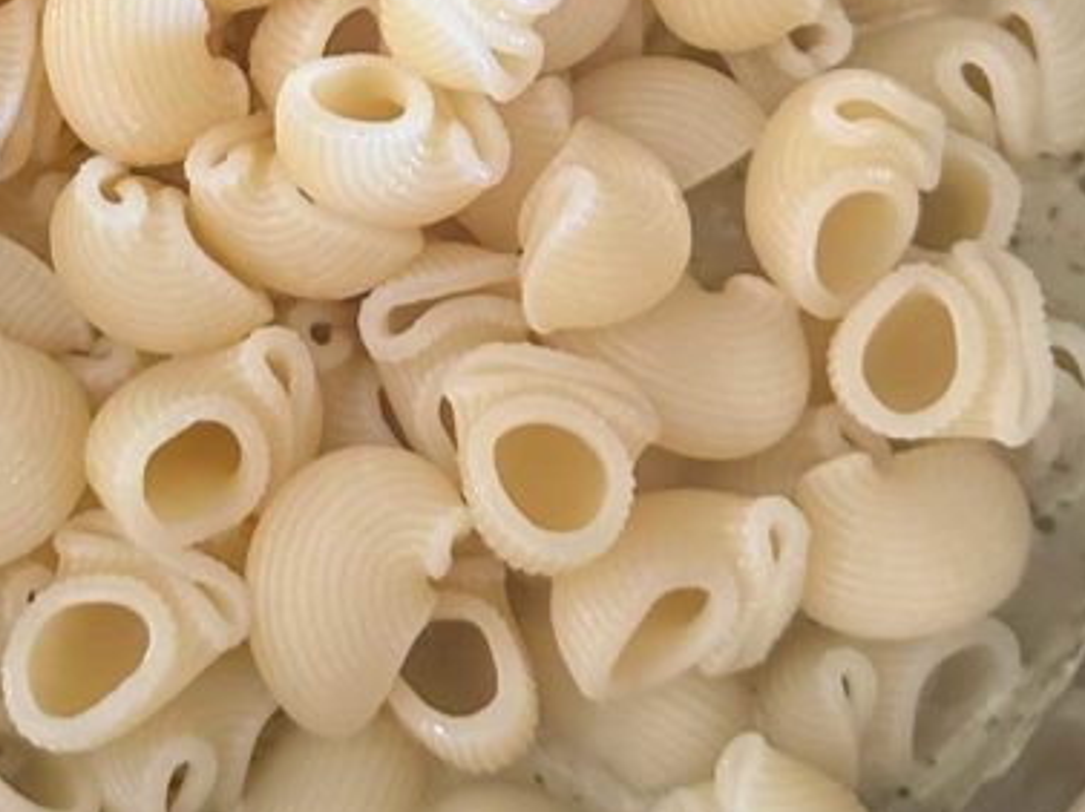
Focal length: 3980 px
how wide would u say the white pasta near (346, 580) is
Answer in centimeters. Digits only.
2
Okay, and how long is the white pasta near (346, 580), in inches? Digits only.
1
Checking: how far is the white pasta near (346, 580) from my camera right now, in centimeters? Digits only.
41
